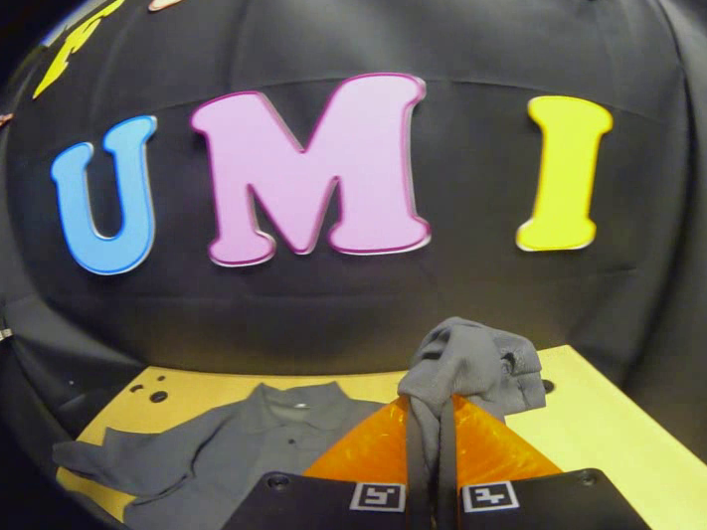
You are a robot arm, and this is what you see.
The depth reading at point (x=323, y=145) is 41.8 centimetres.
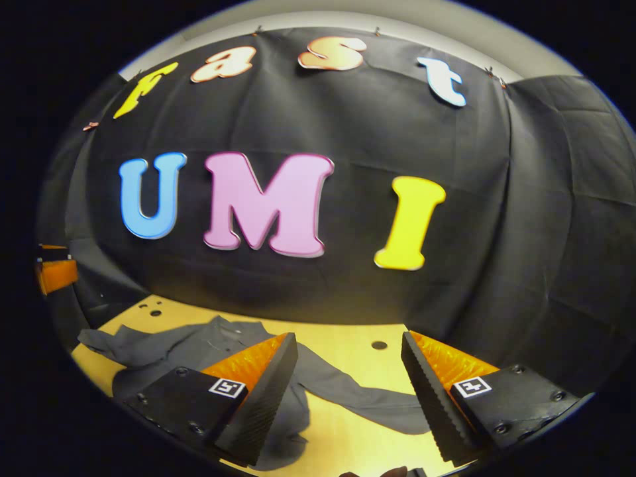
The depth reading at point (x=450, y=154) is 48.7 centimetres.
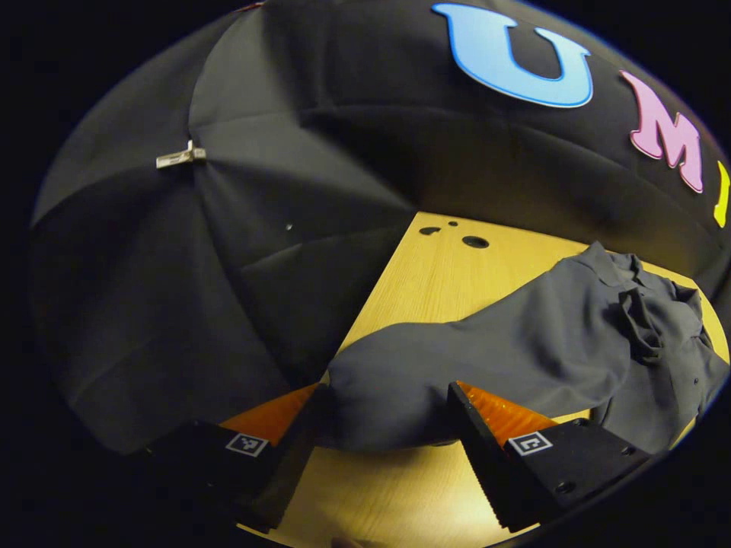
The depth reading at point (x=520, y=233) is 47.5 centimetres.
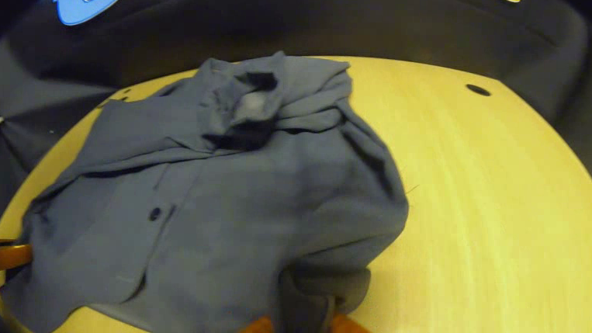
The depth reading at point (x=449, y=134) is 25.9 centimetres.
